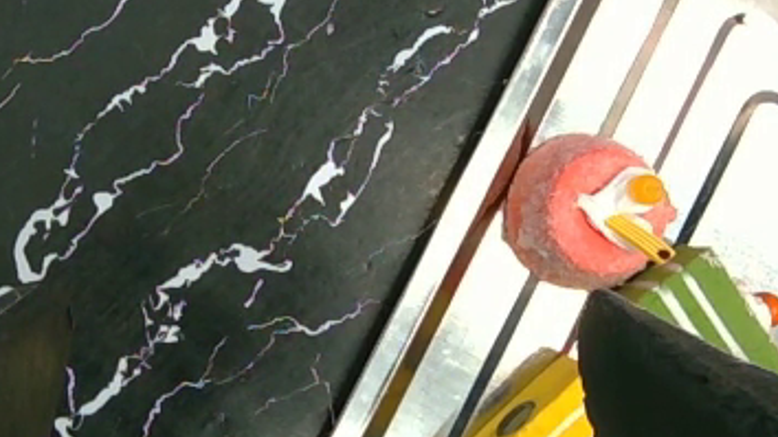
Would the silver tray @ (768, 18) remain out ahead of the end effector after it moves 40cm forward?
nope
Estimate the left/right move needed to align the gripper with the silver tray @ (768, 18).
Maybe 16cm right.
